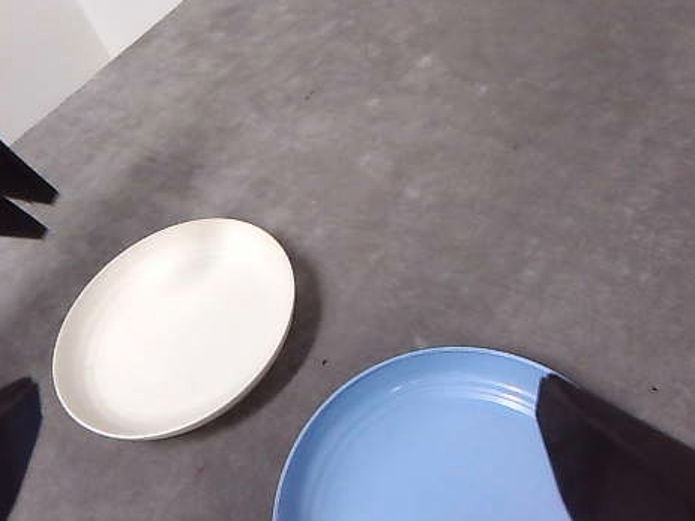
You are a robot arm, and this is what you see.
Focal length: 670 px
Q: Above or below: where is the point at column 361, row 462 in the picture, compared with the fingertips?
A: Below
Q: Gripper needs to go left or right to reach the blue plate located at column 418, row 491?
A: Right
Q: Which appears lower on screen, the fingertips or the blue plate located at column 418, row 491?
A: The blue plate located at column 418, row 491
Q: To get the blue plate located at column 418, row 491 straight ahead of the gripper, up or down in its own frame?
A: Down
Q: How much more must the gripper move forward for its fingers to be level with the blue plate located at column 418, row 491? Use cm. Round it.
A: 20 cm
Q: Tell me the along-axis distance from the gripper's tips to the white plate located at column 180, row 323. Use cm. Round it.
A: 37 cm
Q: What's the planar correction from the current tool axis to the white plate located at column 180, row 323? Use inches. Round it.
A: 3 in to the left / 7 in down
